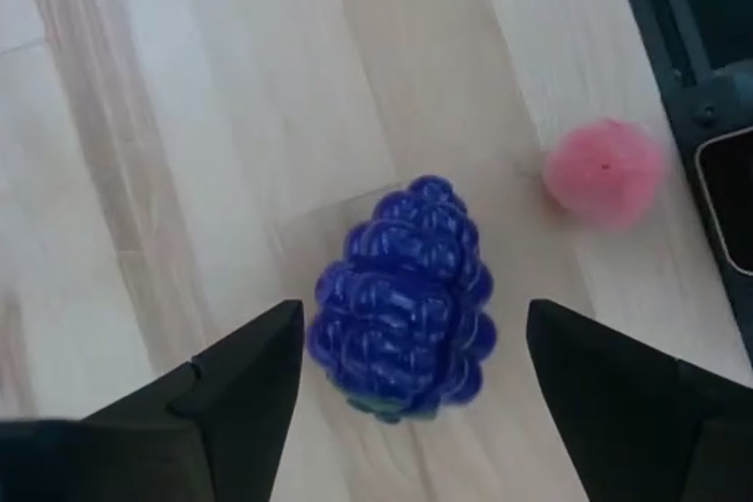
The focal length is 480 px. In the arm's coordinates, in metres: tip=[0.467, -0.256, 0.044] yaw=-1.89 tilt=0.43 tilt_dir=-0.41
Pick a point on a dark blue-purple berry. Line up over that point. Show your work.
Dark blue-purple berry: pixel (410, 297)
Spot straight below the gripper: (420, 325)
Offset right in the picture ≈ -0.002 m
Offset up in the picture ≈ 0.007 m
Picture right, in the arm's axes = (cos(yaw), sin(yaw)) = (cos(-1.89), sin(-1.89)) = (-0.314, -0.949)
Picture up, in the arm's axes = (-sin(yaw), cos(yaw)) = (0.949, -0.314)
Move = offset right × picture right + offset up × picture up = -0.002 × (-0.314, -0.949) + 0.007 × (0.949, -0.314) = (0.007, 0.000) m
Goal = tip + move = (0.467, -0.256) + (0.007, 0.000) = (0.474, -0.256) m
Distance to move = √(0.007² + 0.000²) = 0.007 m
Lined up already (within 0.02 m)? 0.007 < 0.02, so yes
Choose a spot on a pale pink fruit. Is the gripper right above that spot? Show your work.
Pale pink fruit: pixel (604, 168)
Spot straight below the gripper: (420, 325)
Offset right in the picture ≈ 0.053 m
Offset up in the picture ≈ 0.041 m
Picture right, in the arm's axes = (cos(yaw), sin(yaw)) = (cos(-1.89), sin(-1.89)) = (-0.314, -0.949)
Picture up, in the arm's axes = (-sin(yaw), cos(yaw)) = (0.949, -0.314)
Move = offset right × picture right + offset up × picture up = 0.053 × (-0.314, -0.949) + 0.041 × (0.949, -0.314) = (0.022, -0.063) m
Goal = tip + move = (0.467, -0.256) + (0.022, -0.063) = (0.489, -0.319) m
Distance to move = √(0.022² + (-0.063)²) = 0.067 m
Lined up (within 0.02 m)? 0.067 ≥ 0.02, so no
